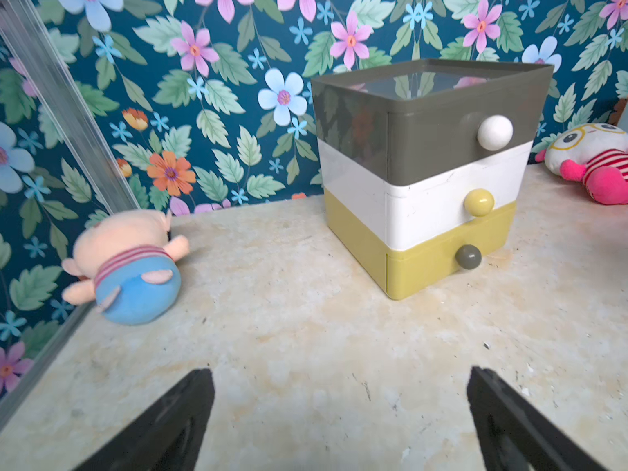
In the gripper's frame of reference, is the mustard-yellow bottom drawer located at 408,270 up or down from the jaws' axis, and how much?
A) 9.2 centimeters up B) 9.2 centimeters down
B
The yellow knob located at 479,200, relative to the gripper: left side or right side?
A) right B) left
A
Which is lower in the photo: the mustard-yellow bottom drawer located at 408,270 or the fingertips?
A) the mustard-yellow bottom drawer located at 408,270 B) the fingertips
B
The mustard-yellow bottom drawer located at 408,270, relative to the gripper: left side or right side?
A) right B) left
A
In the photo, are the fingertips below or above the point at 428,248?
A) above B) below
B
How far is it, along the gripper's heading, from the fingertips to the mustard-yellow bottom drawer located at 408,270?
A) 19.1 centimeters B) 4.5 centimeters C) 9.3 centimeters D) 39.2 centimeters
A
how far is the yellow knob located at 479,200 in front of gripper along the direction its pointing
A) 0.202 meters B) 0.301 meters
A
